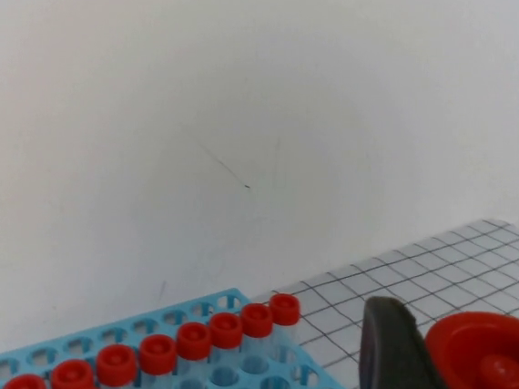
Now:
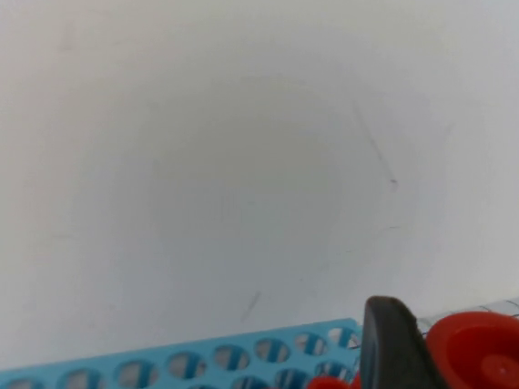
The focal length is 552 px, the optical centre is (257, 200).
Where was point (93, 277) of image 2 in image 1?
[40, 288]
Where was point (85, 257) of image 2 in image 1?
[32, 276]
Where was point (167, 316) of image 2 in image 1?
[99, 307]
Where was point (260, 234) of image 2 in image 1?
[157, 240]
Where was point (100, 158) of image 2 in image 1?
[30, 210]
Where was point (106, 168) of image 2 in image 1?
[35, 216]
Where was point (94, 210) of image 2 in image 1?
[32, 244]
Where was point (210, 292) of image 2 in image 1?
[128, 286]
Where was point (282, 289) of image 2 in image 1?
[183, 275]
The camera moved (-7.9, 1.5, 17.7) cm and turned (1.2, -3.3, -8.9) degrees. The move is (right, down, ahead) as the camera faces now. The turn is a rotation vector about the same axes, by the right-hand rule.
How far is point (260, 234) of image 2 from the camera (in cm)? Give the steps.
In image 1: (157, 240)
Lens distortion: small
With the camera's turn undone = (157, 240) rotated by (-1.2, 3.3, 8.9) degrees = (183, 238)
Parallax in x = 183 - 260 = -77 px
Pixels from centre = 183 - 257 = -74 px
Depth = (focal length × move right - pixels from centre × move ahead) / parallax = (552 × (-7.9) - (-74) × 17.7) / (-77) = (-4360.8 - (-1309.8)) / (-77) = -3051 / (-77) = 39.6 cm
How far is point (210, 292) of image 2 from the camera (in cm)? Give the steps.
In image 1: (128, 286)
Lens distortion: small
With the camera's turn undone = (128, 286) rotated by (-1.2, 3.3, 8.9) degrees = (148, 278)
Parallax in x = 148 - 210 = -62 px
Pixels from centre = 148 - 257 = -109 px
Depth = (focal length × move right - pixels from centre × move ahead) / parallax = (552 × (-7.9) - (-109) × 17.7) / (-62) = (-4360.8 - (-1929.3)) / (-62) = -2431.5 / (-62) = 39.2 cm
